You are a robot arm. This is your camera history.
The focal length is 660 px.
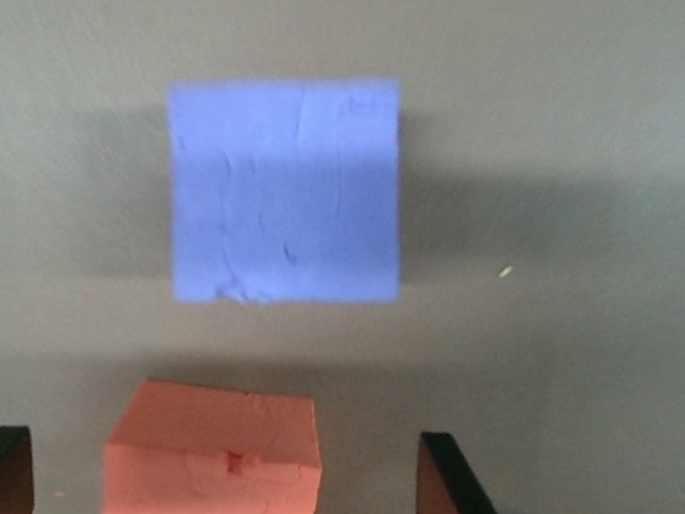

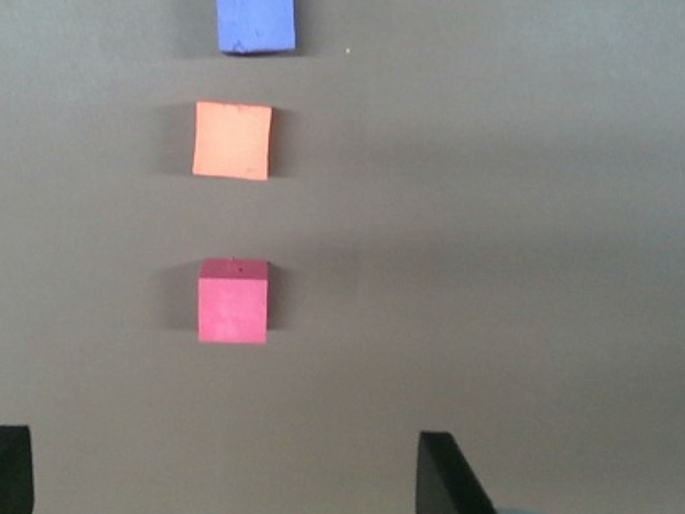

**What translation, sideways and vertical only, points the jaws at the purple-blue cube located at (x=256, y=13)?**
right 1 mm, up 196 mm

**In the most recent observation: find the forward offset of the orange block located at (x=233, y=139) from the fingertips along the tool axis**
386 mm

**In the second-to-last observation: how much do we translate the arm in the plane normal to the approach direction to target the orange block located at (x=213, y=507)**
left 5 mm, down 20 mm

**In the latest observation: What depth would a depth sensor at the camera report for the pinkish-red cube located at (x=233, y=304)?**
573 mm

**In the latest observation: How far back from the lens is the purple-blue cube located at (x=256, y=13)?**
520 mm

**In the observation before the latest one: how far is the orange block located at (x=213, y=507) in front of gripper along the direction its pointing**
17 mm

